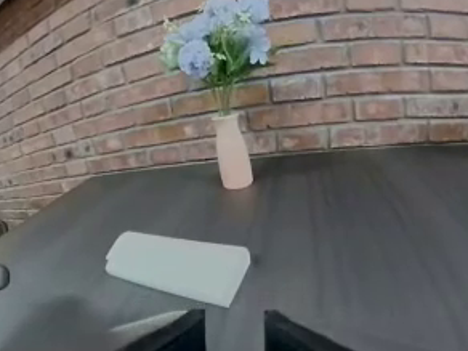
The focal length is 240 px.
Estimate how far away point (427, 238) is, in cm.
22.4
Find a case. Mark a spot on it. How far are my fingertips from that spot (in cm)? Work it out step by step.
Where the fingertips would meet: pixel (217, 305), depth ≈ 10.7 cm
Case: pixel (177, 266), depth ≈ 23.0 cm
Ahead = object depth − fingertip depth = 23.0 − 10.7 = 12.3 cm
Right of the fingertips ≈ -4.8 cm
Down from the fingertips ≈ 2.1 cm
Straight-line distance = √(ahead² + right² + down²) = √(12.3² + (-4.8)² + 2.1²) = 13.4 cm
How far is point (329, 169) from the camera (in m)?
0.44
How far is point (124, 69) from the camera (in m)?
0.56
